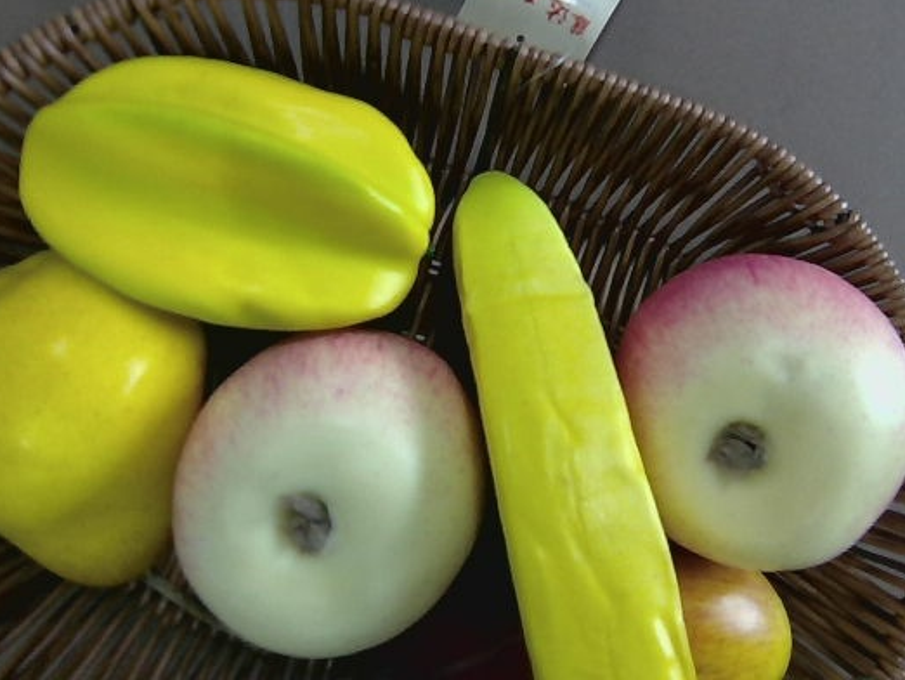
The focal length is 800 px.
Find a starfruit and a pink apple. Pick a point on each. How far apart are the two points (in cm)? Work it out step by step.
Starfruit: at (234, 195), depth ≈ 19.0 cm
Pink apple: at (767, 375), depth ≈ 18.5 cm
Difference in the image plane ≈ 13.2 cm
Depth difference = 19.0 - 18.5 = 0.5 cm
Straight-line distance = sqrt(difference in the image plane^2 + depth difference^2) = sqrt(13.2^2 + 0.5^2) = 13.2 cm
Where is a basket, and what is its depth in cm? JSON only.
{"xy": [654, 184], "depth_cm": 24.3}
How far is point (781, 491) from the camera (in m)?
0.186
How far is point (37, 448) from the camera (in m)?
0.180
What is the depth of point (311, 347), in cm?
19.6
